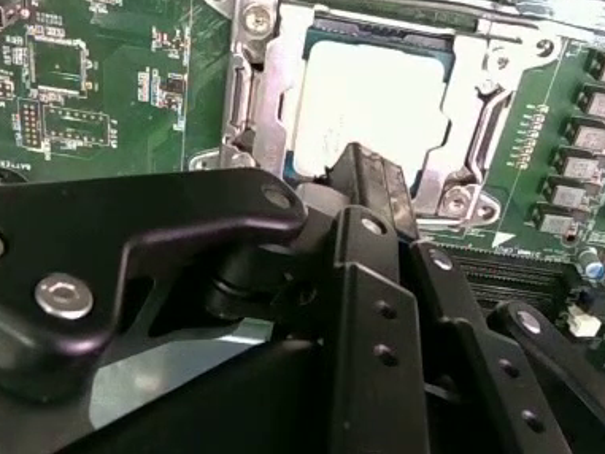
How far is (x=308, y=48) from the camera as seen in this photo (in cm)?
17.7

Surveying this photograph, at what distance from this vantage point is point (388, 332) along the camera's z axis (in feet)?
0.283

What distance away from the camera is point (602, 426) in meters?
0.096

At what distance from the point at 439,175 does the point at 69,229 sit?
135mm

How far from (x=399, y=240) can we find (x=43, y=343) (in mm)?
75

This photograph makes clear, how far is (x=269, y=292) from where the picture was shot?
0.362 ft

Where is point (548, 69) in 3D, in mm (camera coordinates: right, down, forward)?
(72, -46, 182)

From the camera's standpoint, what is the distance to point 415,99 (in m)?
0.181

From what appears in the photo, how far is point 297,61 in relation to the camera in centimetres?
17.7

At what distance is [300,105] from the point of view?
0.604 ft

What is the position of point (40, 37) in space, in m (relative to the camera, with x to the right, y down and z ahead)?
(-0.076, -0.055, 0.184)

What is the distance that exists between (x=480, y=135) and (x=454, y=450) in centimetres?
12.6

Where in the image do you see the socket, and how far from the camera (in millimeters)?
(265, 64), 178 millimeters

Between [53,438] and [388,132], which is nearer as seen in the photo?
[53,438]

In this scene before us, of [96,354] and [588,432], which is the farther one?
[588,432]

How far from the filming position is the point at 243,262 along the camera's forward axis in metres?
0.106

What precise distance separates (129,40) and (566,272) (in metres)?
0.162

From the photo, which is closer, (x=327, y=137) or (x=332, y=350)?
(x=332, y=350)
